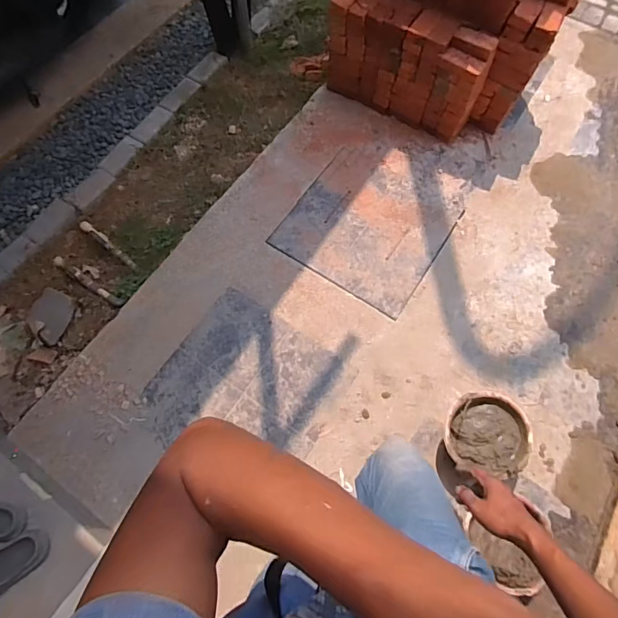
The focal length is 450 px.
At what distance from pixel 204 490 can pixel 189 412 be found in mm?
1332

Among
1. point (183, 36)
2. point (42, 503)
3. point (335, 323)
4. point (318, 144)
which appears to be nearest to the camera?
point (42, 503)

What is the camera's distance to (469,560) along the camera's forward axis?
2.052 feet

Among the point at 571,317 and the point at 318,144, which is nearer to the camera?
the point at 571,317

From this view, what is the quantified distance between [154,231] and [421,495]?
5.104 feet

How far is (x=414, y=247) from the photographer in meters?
1.820

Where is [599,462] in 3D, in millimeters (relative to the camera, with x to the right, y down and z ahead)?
(927, 483, 1515)

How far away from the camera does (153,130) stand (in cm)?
209.6

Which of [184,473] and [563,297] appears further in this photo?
[563,297]

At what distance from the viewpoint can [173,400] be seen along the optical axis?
1577 mm

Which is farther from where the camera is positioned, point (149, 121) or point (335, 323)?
point (149, 121)

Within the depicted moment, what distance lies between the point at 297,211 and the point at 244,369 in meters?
0.682

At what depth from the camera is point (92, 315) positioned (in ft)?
5.693

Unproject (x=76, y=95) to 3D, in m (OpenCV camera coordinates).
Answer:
(-1.151, -1.059, 2.150)

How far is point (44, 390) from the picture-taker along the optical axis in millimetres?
1596

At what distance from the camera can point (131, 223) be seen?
1914 mm

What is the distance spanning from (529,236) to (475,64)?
0.705m

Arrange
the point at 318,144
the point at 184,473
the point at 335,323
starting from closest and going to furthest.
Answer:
the point at 184,473, the point at 335,323, the point at 318,144

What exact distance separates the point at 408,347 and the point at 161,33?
2049 mm

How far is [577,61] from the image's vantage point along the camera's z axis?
2206 mm

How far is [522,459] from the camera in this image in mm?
1382

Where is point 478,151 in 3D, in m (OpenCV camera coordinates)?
(0.758, -0.713, 2.000)

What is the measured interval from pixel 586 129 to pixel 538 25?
67.5 cm
